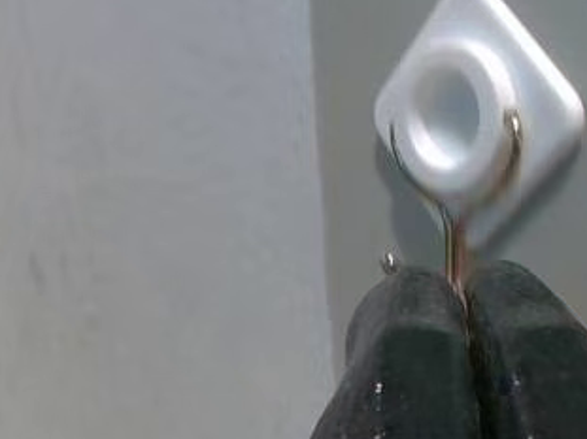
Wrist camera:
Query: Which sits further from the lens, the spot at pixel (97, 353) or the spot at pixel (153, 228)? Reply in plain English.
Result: The spot at pixel (97, 353), I'd say.
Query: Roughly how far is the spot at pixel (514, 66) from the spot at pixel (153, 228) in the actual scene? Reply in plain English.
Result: Just about 7.2 in.
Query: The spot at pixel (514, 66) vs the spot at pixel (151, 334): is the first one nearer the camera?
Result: Yes.
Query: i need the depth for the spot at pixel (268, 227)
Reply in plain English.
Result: 9.0 in from the camera.
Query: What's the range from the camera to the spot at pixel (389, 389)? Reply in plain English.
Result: 2.7 in or so.
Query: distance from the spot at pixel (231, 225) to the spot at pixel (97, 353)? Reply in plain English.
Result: ~5.7 in
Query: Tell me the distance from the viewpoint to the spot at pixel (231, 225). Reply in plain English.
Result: 9.7 in.
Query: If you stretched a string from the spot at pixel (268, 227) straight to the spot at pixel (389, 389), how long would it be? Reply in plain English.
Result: About 6.4 in apart.
